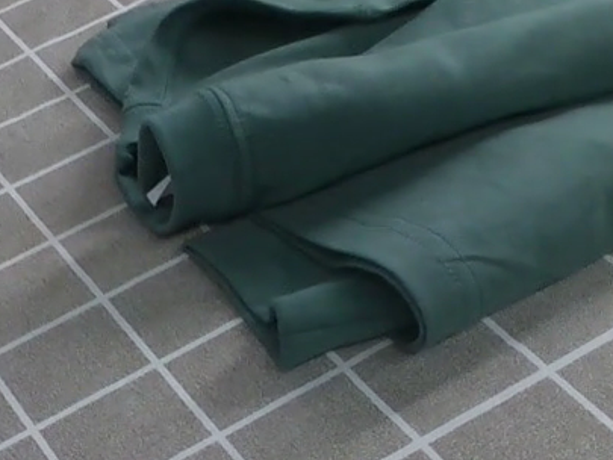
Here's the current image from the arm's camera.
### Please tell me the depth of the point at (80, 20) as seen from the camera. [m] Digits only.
0.616

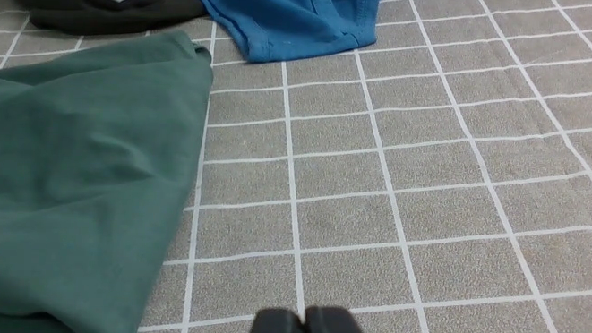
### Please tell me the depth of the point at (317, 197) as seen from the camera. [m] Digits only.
0.404

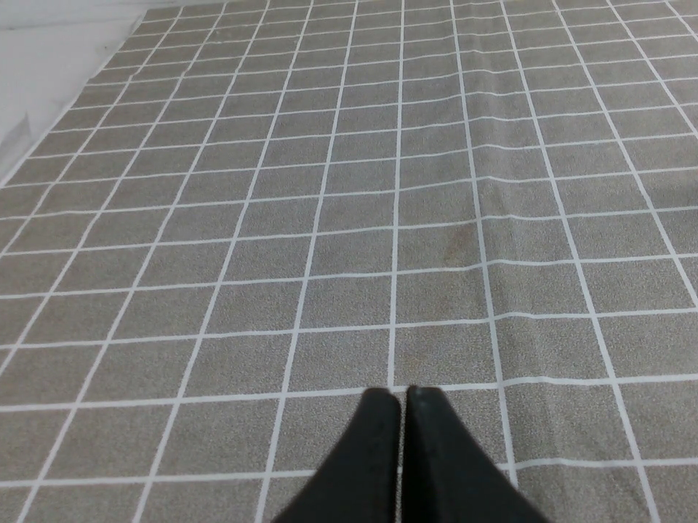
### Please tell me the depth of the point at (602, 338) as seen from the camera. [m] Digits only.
0.293

